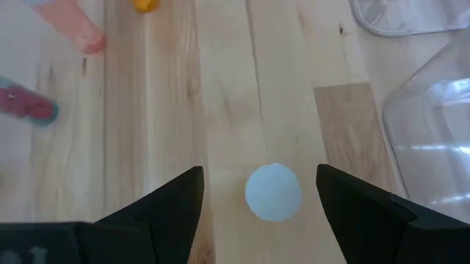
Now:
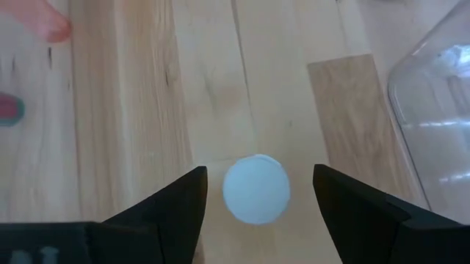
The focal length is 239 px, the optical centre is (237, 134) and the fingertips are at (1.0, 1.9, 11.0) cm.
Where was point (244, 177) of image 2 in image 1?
[264, 180]
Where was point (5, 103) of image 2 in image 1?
[42, 105]
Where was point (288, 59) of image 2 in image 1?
[296, 83]
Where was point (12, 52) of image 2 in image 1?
[51, 60]
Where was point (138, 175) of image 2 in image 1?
[159, 177]
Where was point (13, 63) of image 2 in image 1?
[51, 70]
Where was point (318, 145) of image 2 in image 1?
[321, 158]
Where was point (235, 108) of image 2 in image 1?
[249, 123]
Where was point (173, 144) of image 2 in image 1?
[192, 150]
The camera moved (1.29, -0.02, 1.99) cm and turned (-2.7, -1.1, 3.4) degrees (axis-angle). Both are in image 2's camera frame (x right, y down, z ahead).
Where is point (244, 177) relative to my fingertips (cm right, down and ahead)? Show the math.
In image 1: (264, 180)
Lens distortion: small
Corrected for the turn = (264, 180) rotated by (2.7, 1.1, -3.4) degrees = (271, 167)
Shift in x = 271 - 244 = 27 px
Pixels from centre = 271 - 237 = 34 px
Depth = (focal length * move right - pixels from centre * move ahead) / shift = (239 * 1.29 - 34 * 1.99) / 27 = (308.31 - 67.66) / 27 = 240.65 / 27 = 8.9 cm
Right of the camera = (x - centre x) * depth / focal length = (244 - 237) * 8.9 / 239 = 0.3 cm
Down from the camera = (y - centre y) * depth / focal length = (177 - 134) * 8.9 / 239 = 1.6 cm
From the fingertips = (right, down, depth) - fingertips = (0.3, 1.6, 8.9) - (1.0, 1.9, 11.0) = (-0.7, -0.3, -2.1) cm
Would closing now pinch that exact spot? yes
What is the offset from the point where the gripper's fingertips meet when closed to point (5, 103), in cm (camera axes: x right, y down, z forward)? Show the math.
In image 1: (42, 105)
Lens distortion: small
Corrected for the turn = (42, 105) rotated by (2.7, 1.1, -3.4) degrees = (47, 105)
Shift in x = 47 - 5 = 42 px
Pixels from centre = 47 - 237 = -190 px
Depth = (focal length * move right - pixels from centre * move ahead) / shift = (239 * 1.29 - (-190) * 1.99) / 42 = (308.31 - (-378.1)) / 42 = 686.41 / 42 = 16.3 cm
Right of the camera: about -16.0 cm
Down from the camera: about -2.2 cm
From the fingertips = (right, down, depth) - fingertips = (-16.0, -2.2, 16.3) - (1.0, 1.9, 11.0) = (-17.0, -4.1, 5.3) cm
Would closing now pinch that exact spot? no
